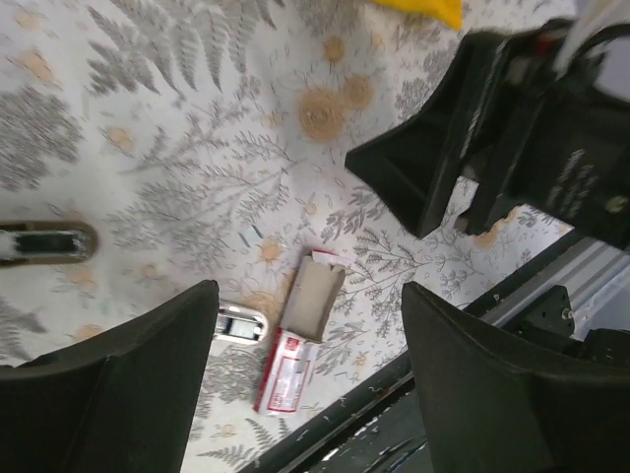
- At what distance from the camera does pixel (323, 22) appear? Give it in centimetres. A rough figure will do. Write numbers in words.
- thirty-one centimetres
- If you measured straight from pixel (436, 207) to pixel (229, 250) with a ruler, what would you get? Give it in centimetres. A rough figure will do. Write numbers in words.
- sixteen centimetres
- Relative to the camera, is pixel (568, 224) farther off than pixel (459, 289)?
- no
- Please report the distance between the lens and pixel (559, 257). Give it in centimetres. A rough figure will do. Write numbers in words.
- forty-seven centimetres
- Determine the distance from pixel (459, 289) to pixel (323, 22). Give it in centimetres. A rough figure will do. Write numbers in words.
- twenty-eight centimetres
- What's the distance to pixel (229, 250) from the camera position? Give it in centimetres. A rough figure will do. Write numbers in words.
- twenty-nine centimetres
- What's the camera depth reading for pixel (287, 154)? Give it in centimetres. A rough figure will do. Write numbers in words.
- thirty-one centimetres
